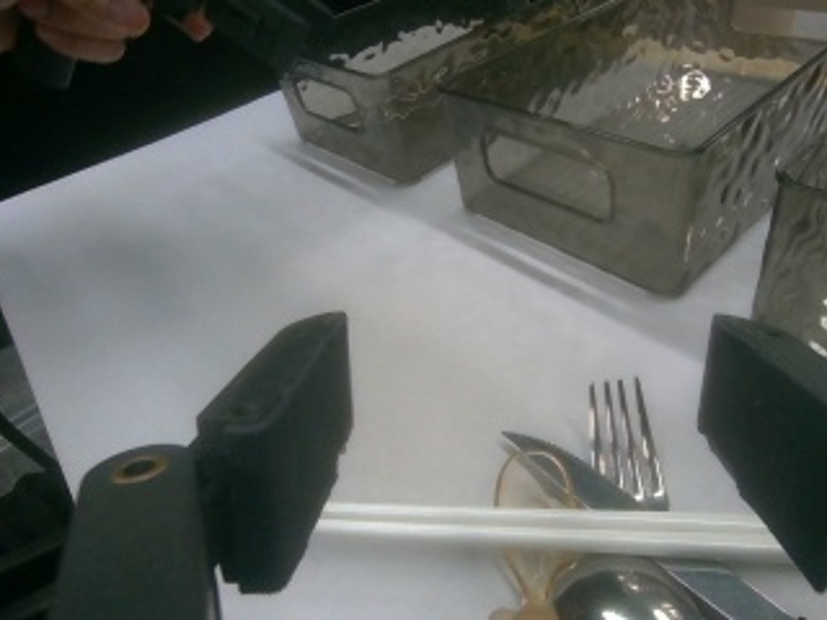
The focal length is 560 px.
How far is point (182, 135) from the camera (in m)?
0.514
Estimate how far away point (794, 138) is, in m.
0.280
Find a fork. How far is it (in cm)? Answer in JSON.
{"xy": [621, 458], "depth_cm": 20.7}
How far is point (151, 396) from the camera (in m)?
0.268
